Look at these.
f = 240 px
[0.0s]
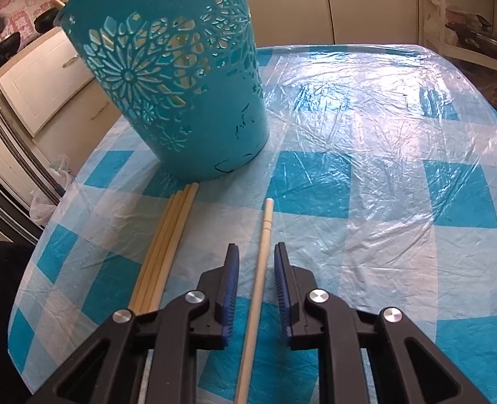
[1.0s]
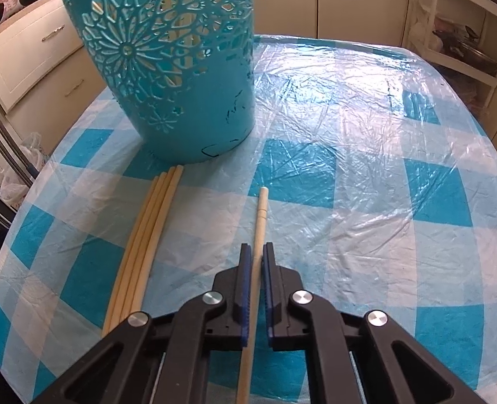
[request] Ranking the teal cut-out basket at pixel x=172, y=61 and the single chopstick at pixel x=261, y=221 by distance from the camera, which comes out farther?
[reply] single chopstick
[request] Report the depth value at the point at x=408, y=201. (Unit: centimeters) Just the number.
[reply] 13
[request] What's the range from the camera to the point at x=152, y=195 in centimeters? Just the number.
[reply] 16
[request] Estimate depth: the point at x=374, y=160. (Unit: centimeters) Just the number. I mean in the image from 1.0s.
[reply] 16
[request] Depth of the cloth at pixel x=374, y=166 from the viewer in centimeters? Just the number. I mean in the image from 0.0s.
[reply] 15
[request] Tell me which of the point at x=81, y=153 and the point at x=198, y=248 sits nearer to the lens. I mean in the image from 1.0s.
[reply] point at x=198, y=248
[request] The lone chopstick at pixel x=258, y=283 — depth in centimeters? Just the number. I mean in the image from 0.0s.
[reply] 12
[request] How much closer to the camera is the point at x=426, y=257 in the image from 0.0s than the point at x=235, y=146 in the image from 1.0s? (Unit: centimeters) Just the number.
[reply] 8
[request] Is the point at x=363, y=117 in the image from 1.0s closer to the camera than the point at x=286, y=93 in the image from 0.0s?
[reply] yes
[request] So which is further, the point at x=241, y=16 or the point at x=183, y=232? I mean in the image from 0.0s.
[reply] point at x=183, y=232
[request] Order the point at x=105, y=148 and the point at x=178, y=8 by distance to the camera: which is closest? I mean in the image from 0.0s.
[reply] point at x=178, y=8
